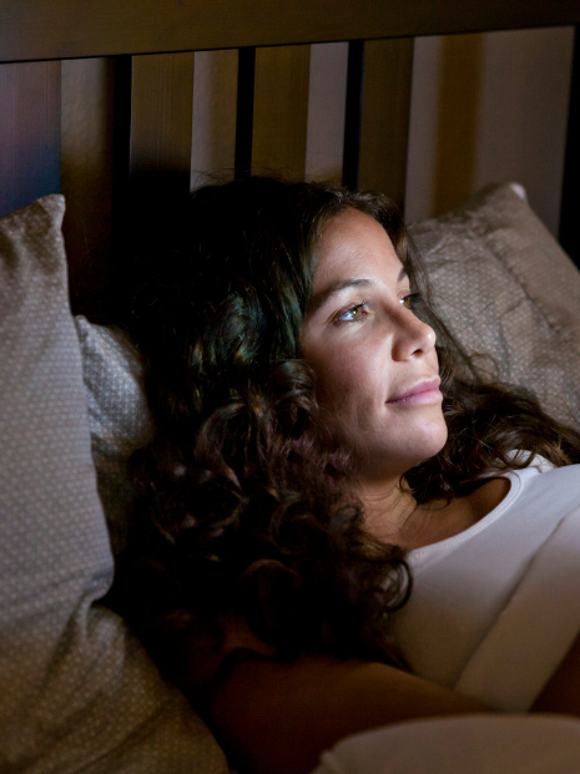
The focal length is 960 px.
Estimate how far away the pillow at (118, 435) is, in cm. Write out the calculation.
Edges: (83, 316), (115, 554)
True span ≈ 24.1 cm
Span in pixels = √((115 - 83)² + (554 - 316)²) = 240 px
Distance = focal length × true span / span in pixels = 960 × 24.1 / 240 = 96.4 cm
